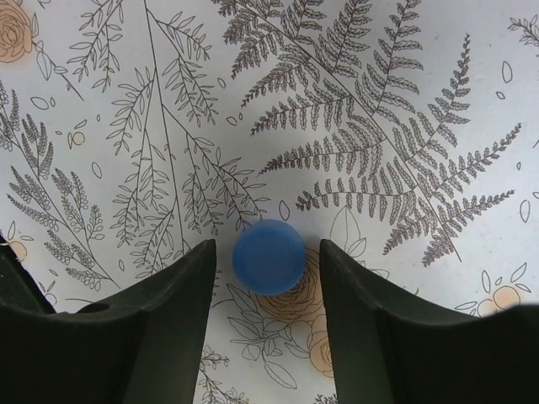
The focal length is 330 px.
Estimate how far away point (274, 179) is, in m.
0.15
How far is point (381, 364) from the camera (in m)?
0.06
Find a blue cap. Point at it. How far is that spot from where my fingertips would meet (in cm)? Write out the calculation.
Where the fingertips would meet: pixel (266, 248), depth ≈ 14.9 cm
Blue cap: pixel (268, 256), depth ≈ 13.9 cm
Ahead = object depth - fingertip depth = 13.9 - 14.9 = -1.0 cm
Right of the fingertips ≈ 0.1 cm
Down from the fingertips ≈ 0.2 cm
Straight-line distance = √(ahead² + right² + down²) = √((-1.0)² + 0.1² + 0.2²) = 1.0 cm
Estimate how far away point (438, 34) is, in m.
0.13
